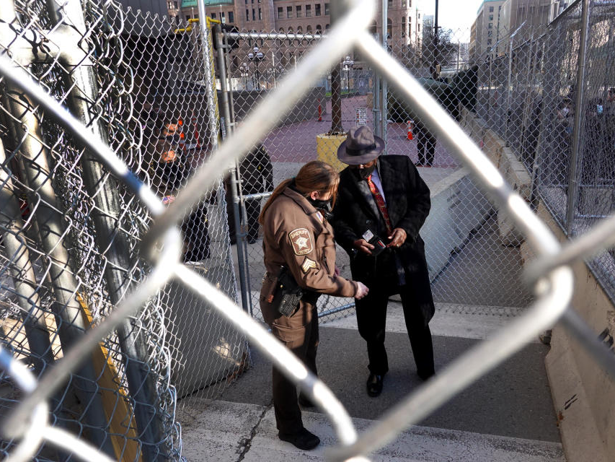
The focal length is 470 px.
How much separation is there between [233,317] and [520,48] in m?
8.35

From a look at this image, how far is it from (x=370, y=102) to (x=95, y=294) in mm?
8875

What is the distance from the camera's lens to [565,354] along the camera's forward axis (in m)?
3.41

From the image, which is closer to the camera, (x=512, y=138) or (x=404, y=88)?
(x=404, y=88)

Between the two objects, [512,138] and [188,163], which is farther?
[512,138]

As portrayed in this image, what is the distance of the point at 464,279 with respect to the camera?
5.70 m

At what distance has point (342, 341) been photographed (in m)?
4.44

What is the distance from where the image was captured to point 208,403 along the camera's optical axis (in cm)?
360

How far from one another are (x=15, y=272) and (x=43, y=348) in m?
0.28

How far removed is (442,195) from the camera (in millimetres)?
5889

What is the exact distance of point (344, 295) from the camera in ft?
9.65

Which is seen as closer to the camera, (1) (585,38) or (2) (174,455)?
(2) (174,455)

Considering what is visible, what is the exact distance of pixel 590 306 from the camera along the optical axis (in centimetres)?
328

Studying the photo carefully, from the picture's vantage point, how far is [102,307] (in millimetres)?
2157

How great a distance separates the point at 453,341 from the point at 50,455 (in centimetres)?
323

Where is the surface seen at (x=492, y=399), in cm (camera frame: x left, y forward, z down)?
(-136, 342, 124)

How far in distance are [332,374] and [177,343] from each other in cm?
132

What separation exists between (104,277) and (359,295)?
166 centimetres

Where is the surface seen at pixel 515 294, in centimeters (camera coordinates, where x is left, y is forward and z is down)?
(-235, 524, 72)

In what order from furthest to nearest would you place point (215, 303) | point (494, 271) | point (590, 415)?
point (494, 271), point (590, 415), point (215, 303)

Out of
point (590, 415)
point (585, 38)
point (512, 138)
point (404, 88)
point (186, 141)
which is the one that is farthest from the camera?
point (512, 138)

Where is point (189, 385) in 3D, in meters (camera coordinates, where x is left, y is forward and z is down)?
(0.88, 3.51, 1.15)

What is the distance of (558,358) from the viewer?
11.6 feet
